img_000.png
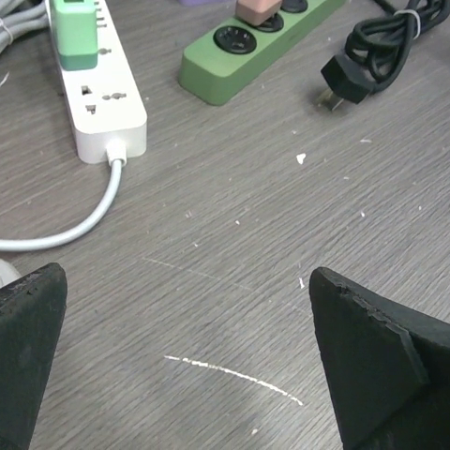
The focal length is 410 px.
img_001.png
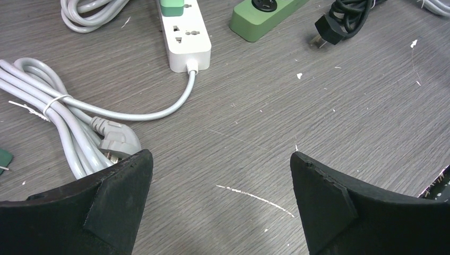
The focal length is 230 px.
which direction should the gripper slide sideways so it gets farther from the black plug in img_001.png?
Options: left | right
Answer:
left
